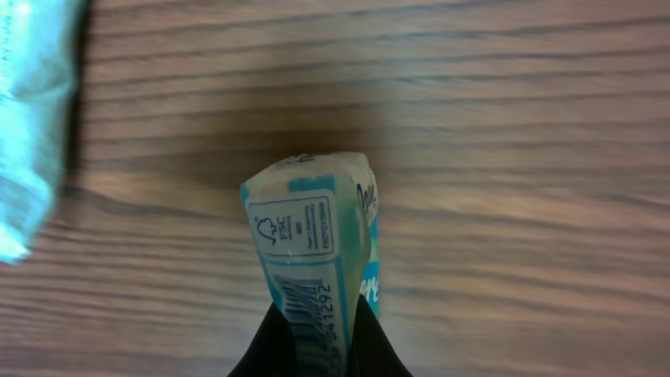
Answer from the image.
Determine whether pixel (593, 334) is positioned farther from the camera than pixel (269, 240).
Yes
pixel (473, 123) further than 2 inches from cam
Yes
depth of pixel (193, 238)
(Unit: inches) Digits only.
4.9
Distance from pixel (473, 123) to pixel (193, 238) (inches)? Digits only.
4.2
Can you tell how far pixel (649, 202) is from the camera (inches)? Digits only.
4.7
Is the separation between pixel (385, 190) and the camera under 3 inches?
No
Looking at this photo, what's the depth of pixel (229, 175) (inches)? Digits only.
4.7
